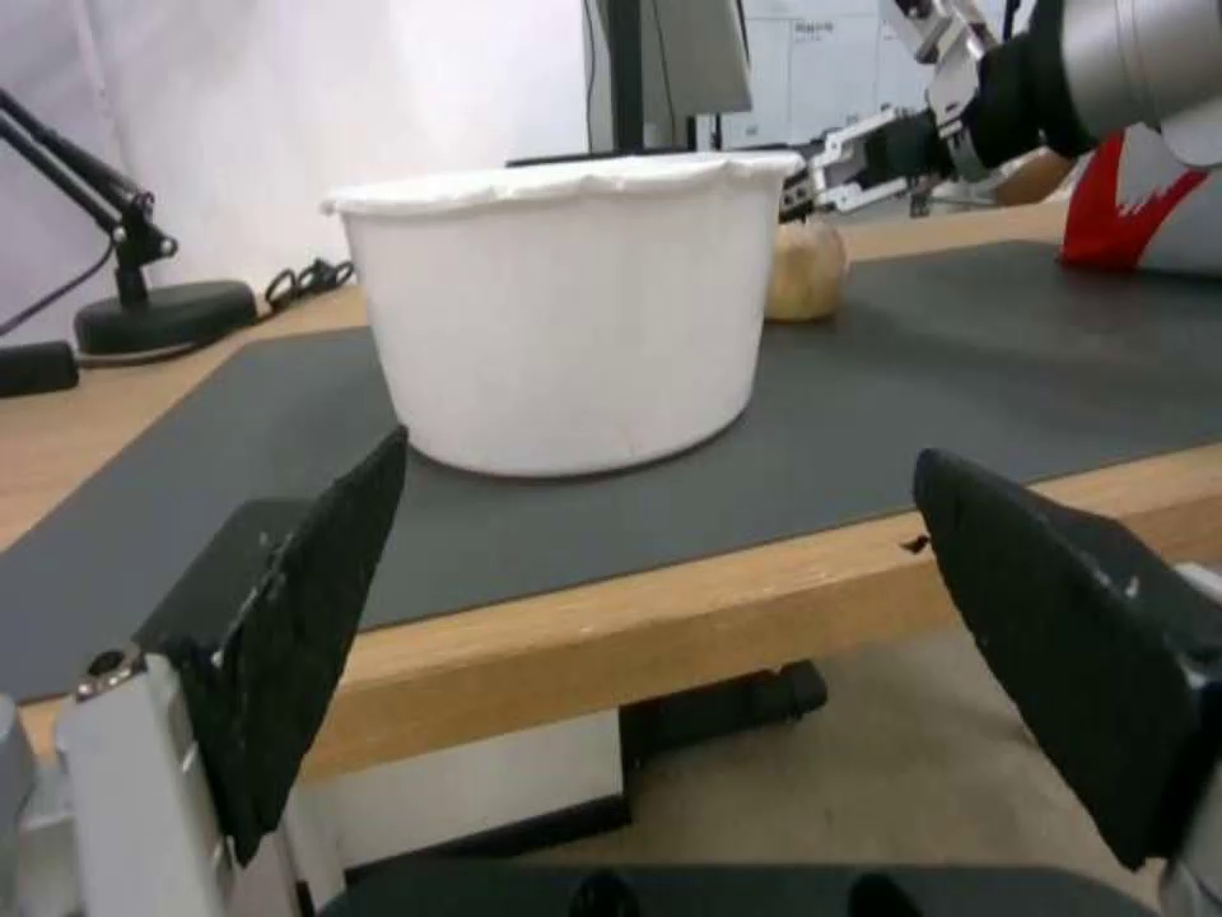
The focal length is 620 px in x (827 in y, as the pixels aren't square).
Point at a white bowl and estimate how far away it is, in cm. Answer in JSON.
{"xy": [567, 313], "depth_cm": 23.9}
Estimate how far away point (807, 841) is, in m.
1.028
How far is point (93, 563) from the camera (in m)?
0.236
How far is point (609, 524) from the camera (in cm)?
24.2
